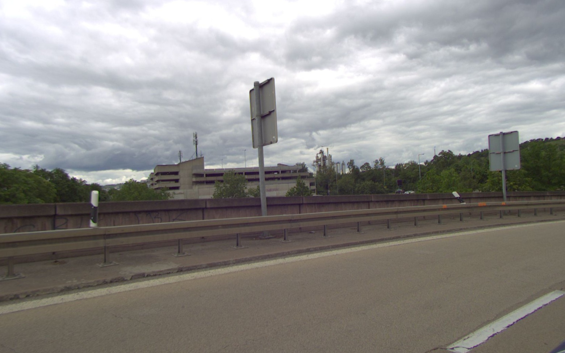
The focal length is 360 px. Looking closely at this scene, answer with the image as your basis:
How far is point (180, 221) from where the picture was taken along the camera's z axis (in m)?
7.78

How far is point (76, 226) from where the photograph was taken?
21.0 feet

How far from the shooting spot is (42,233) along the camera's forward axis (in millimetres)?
4927

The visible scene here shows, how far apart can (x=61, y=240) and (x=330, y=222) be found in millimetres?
5788

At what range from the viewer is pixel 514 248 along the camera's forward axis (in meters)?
8.23

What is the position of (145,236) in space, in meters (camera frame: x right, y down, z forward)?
(-2.33, 0.98, 5.94)

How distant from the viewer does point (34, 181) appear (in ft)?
206

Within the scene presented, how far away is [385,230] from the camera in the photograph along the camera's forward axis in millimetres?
10234

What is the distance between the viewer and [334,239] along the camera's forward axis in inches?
343

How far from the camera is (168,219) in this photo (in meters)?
7.56

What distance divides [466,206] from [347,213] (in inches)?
229

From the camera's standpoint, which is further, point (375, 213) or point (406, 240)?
point (375, 213)

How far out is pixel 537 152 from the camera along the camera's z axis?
54.7 metres

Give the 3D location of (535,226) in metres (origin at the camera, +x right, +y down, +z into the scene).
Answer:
(8.17, 1.56, 12.15)

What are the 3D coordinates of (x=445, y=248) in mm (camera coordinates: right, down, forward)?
(3576, 1528, 8107)

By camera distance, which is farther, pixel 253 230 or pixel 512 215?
pixel 512 215

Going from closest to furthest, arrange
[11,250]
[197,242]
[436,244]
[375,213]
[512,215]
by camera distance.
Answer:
1. [11,250]
2. [197,242]
3. [436,244]
4. [375,213]
5. [512,215]

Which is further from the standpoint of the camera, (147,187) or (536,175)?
(536,175)

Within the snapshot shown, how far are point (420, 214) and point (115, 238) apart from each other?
29.8 ft

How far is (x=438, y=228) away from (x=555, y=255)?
353cm

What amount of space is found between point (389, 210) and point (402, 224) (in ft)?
5.20

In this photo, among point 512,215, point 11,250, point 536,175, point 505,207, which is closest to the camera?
point 11,250

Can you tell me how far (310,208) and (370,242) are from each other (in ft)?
7.24
